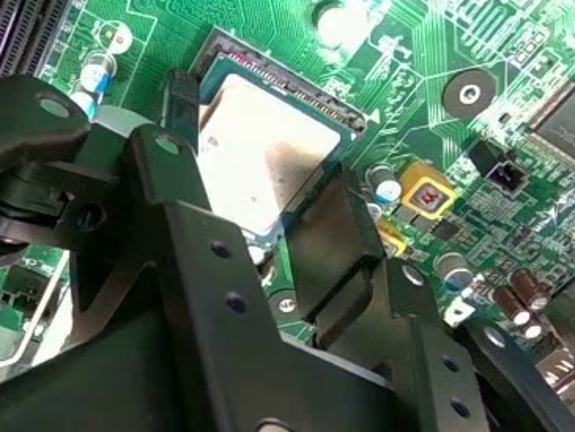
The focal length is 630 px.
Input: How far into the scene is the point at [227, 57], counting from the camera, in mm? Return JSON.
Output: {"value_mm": 136}
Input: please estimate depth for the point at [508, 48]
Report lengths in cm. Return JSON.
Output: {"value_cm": 14.8}
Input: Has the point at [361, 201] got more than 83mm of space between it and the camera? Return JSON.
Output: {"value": true}
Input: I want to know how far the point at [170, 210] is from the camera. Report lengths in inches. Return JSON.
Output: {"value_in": 3.7}
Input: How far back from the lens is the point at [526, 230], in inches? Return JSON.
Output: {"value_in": 7.0}
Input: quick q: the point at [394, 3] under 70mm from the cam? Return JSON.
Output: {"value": false}
